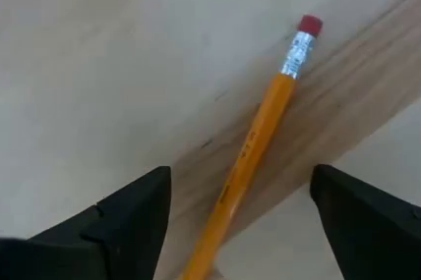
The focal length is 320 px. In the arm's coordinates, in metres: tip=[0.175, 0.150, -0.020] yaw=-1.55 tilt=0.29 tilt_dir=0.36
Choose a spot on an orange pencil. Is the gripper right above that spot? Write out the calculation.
Orange pencil: pixel (258, 139)
Going straight down, the gripper lands at: (246, 181)
Error right in the picture ~ 0.003 m
Error up in the picture ~ 0.015 m
Picture right, in the arm's axes = (cos(yaw), sin(yaw)) = (cos(-1.55), sin(-1.55)) = (0.021, -1.000)
Picture up, in the arm's axes = (-sin(yaw), cos(yaw)) = (1.000, 0.021)
Move = error right * picture right + error up * picture up = 0.003 * (0.021, -1.000) + 0.015 * (1.000, 0.021) = (0.015, -0.003) m
Target = tip + move = (0.175, 0.150) + (0.015, -0.003) = (0.190, 0.147) m
Length of the move = sqrt(0.015**2 + (-0.003)**2) = 0.015 m
Lined up (within 0.02 m)? 0.015 < 0.02, so yes
